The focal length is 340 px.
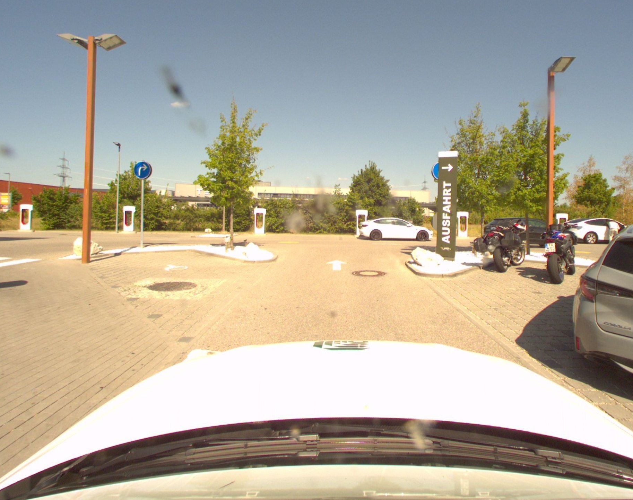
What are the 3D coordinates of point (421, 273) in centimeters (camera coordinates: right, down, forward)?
(237, 52, 755)

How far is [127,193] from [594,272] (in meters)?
32.5

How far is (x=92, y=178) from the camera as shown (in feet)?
29.8

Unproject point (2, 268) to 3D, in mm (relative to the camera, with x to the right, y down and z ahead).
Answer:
(-7276, 372, 8378)

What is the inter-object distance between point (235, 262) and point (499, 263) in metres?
6.87

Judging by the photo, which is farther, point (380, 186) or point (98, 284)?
point (380, 186)

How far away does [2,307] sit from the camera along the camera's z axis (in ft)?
17.1

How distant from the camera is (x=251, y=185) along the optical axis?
35.5 ft

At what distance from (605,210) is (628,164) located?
17089mm

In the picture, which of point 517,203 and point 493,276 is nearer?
point 493,276

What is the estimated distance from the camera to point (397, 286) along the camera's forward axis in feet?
21.9

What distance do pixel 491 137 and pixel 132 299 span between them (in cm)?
1096

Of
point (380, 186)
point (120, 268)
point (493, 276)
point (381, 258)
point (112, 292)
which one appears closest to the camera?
point (112, 292)

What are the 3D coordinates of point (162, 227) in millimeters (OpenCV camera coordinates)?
(-12012, -1788, 27030)

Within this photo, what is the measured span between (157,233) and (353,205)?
547 inches

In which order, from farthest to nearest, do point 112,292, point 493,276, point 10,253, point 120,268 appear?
point 10,253 > point 120,268 > point 493,276 > point 112,292

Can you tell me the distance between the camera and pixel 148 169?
11.8 meters

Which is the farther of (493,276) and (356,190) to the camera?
(356,190)

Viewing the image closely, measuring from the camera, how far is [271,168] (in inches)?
451

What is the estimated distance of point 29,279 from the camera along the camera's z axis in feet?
23.9

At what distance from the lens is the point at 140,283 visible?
698cm

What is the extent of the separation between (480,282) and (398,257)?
3.68m

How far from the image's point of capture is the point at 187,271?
8468 millimetres
